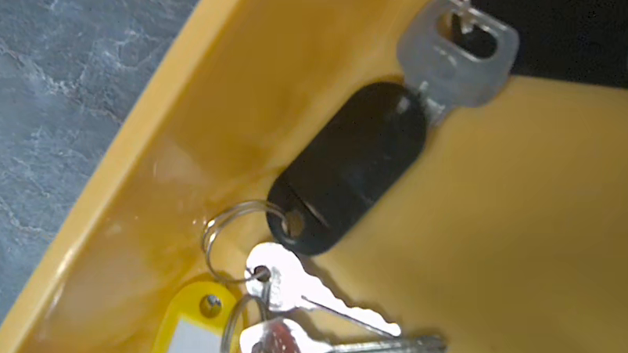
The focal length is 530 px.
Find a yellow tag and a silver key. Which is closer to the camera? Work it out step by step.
Yellow tag: pixel (186, 347), depth: about 14.4 cm
Silver key: pixel (457, 79), depth: about 12.4 cm
Compare the depths: 12.4 < 14.4
Answer: silver key
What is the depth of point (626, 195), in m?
0.114
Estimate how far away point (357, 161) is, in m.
0.131
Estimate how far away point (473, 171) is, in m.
0.125
